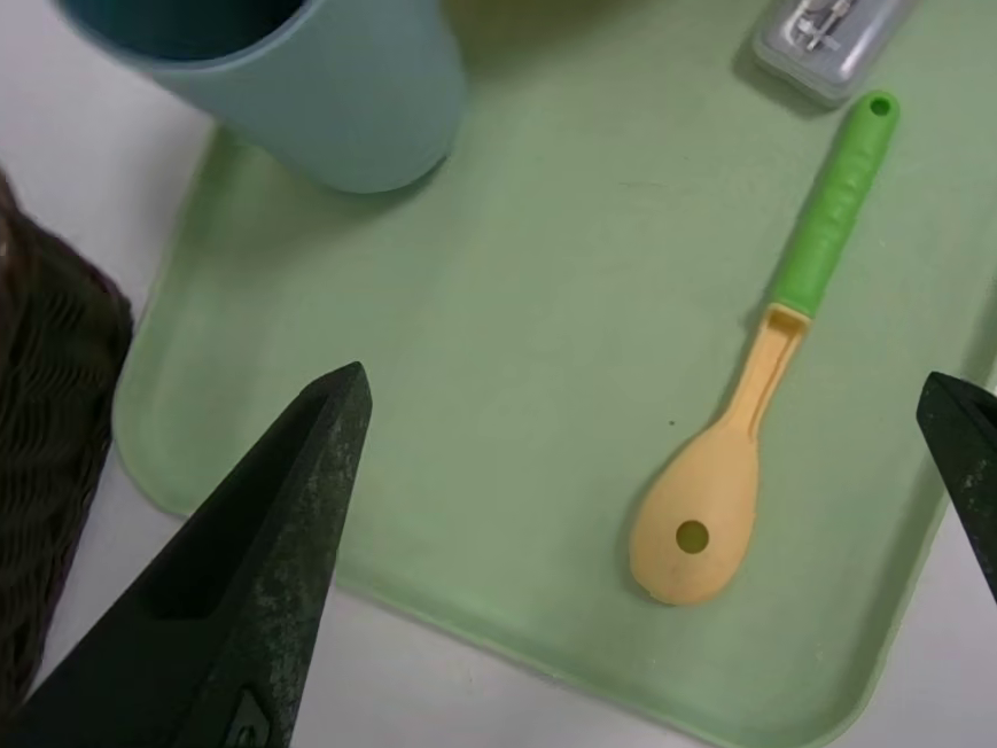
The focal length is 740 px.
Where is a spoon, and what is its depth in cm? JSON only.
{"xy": [698, 513], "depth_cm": 22.2}
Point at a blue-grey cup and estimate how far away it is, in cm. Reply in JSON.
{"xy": [330, 75], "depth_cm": 16.9}
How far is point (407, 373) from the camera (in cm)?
25.3
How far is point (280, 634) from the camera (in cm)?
8.5
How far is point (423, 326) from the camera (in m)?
0.253
